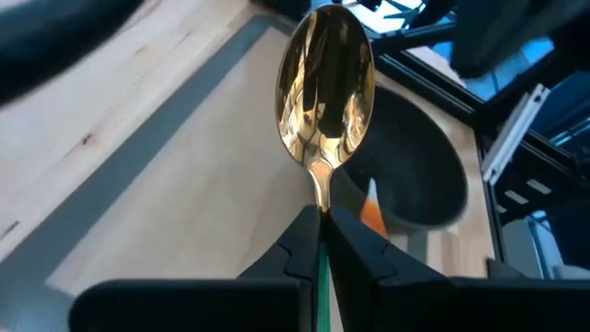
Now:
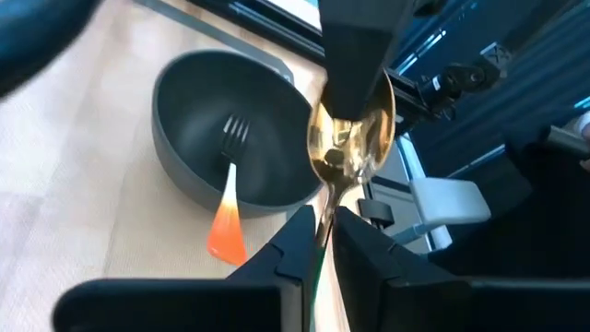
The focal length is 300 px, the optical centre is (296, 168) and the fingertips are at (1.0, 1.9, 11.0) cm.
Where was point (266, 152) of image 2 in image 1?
[397, 177]
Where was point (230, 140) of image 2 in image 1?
[366, 164]
